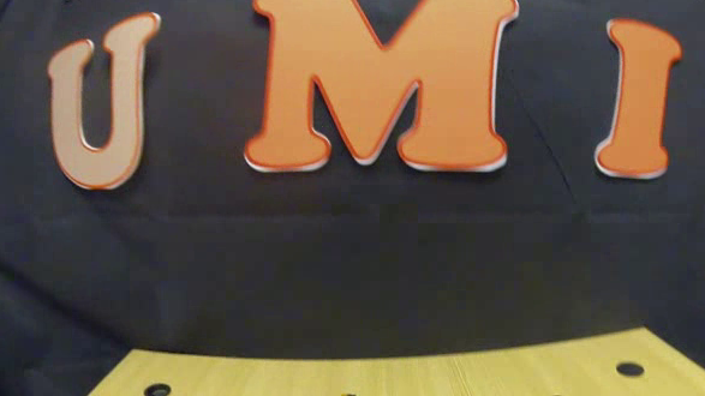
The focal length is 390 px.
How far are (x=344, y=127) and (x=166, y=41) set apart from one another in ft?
1.203

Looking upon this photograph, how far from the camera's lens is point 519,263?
0.604m

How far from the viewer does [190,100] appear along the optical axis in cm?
57.0

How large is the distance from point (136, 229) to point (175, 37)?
37.8cm

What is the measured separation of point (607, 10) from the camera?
47.0 centimetres

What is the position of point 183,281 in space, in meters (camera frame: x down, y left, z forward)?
(0.160, 0.324, 0.655)

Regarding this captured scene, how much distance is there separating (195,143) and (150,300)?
35.7 cm

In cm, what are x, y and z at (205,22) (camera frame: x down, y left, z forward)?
(-32.3, 25.9, 53.7)

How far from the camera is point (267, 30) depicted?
1.749 feet

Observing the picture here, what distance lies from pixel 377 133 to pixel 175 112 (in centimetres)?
33.8

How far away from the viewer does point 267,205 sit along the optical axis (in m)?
0.611

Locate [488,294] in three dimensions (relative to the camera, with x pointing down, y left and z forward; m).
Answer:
(0.194, -0.235, 0.625)

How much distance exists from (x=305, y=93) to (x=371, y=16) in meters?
0.160

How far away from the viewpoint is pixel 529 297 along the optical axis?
62.0cm

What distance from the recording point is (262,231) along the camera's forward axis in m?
0.622

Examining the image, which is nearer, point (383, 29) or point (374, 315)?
point (383, 29)

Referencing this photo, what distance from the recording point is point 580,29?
486 mm

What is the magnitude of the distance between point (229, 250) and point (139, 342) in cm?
36.7

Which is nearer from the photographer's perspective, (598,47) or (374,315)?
(598,47)

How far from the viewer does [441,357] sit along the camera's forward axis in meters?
0.686
